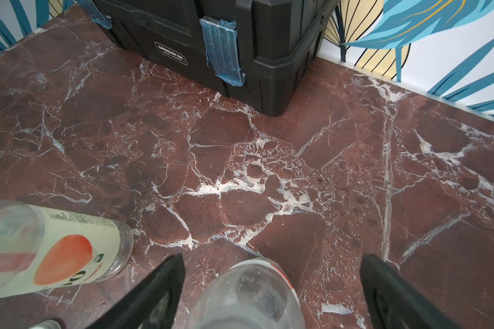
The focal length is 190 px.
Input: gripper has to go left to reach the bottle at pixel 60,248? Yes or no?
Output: yes
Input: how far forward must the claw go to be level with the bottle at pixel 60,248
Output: 48 mm
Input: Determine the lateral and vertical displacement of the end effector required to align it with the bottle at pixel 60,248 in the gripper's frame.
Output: left 177 mm; down 50 mm
